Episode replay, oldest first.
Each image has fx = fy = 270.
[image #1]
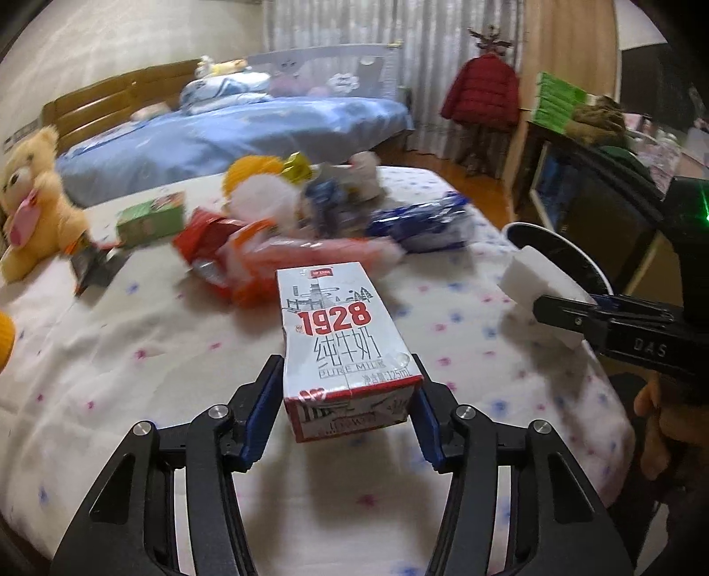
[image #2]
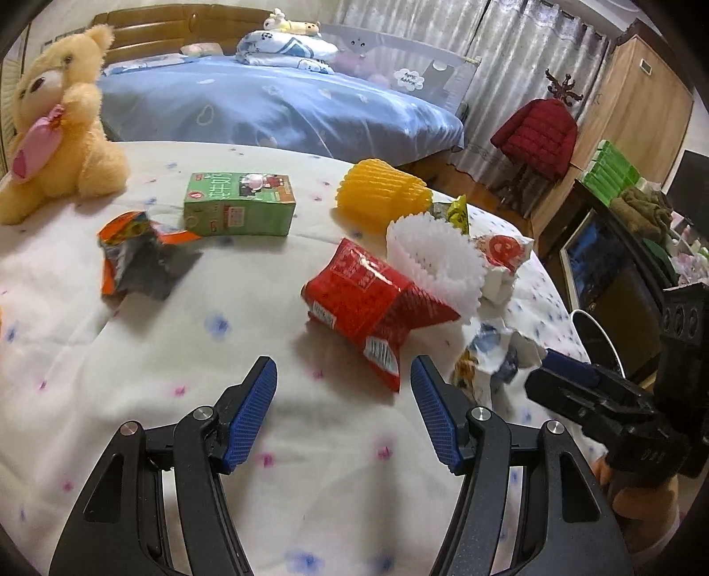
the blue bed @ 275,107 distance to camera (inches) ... 15.8
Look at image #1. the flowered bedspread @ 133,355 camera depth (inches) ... 5.9
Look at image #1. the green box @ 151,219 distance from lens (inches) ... 9.5
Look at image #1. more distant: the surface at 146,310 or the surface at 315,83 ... surface at 315,83
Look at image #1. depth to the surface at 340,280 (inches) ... 5.2
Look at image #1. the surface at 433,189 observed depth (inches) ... 14.4
